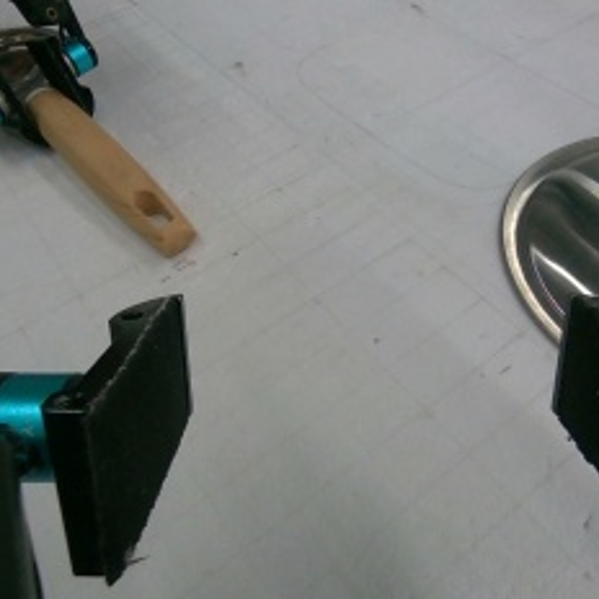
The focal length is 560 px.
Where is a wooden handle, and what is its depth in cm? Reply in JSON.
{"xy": [104, 163], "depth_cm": 23.6}
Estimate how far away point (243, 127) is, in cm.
27.6
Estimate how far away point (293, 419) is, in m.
0.18
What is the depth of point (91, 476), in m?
0.07
